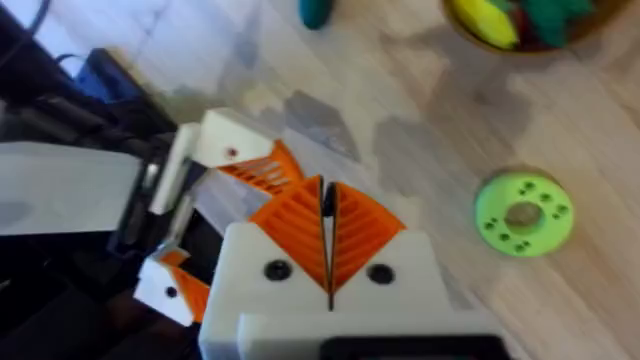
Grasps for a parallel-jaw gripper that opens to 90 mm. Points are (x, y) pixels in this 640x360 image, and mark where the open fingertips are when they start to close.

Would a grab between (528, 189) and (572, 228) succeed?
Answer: No

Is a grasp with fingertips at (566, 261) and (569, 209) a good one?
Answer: No

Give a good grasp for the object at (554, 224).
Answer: [[469, 231], [520, 211]]

